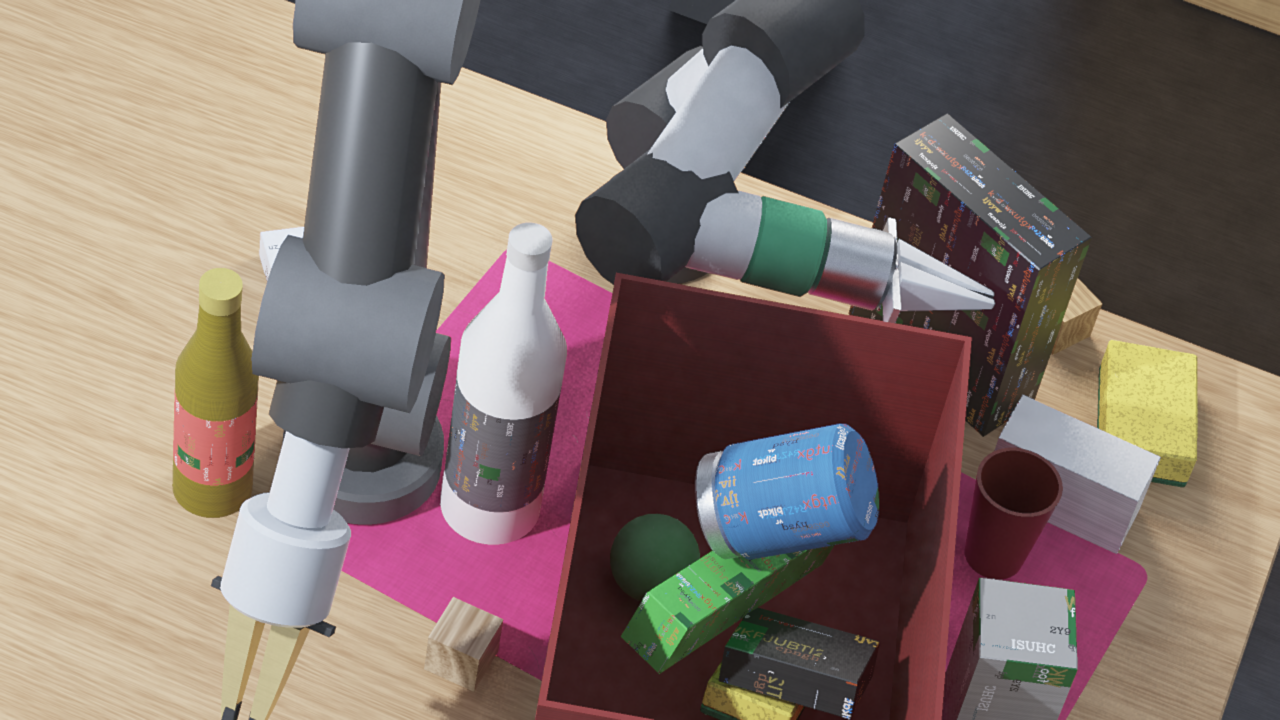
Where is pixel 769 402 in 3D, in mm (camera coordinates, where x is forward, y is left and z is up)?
(2363, -96, -32)

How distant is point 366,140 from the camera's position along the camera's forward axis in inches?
76.90

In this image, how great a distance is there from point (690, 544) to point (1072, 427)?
1.072ft

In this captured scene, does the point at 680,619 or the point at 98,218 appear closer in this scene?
the point at 680,619

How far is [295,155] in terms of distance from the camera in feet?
8.598

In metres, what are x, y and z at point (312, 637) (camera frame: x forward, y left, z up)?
(2.314, 0.238, -0.202)

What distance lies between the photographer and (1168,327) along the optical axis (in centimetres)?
375.9

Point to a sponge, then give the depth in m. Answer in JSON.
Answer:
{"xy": [1151, 405], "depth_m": 2.515}

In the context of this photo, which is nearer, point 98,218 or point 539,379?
point 539,379

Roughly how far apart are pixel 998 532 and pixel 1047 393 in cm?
21.7

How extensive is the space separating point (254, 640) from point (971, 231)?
66.3cm

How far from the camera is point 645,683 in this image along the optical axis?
2.321 m

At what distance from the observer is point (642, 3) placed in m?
4.003

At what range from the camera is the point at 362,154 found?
1954mm

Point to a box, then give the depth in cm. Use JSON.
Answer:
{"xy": [799, 662], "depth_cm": 219.9}

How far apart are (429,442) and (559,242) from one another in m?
0.269

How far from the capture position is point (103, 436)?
2.408m

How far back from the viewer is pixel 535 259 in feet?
7.150

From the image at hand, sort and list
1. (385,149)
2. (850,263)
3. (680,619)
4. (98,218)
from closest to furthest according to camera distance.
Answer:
(385,149) → (680,619) → (850,263) → (98,218)
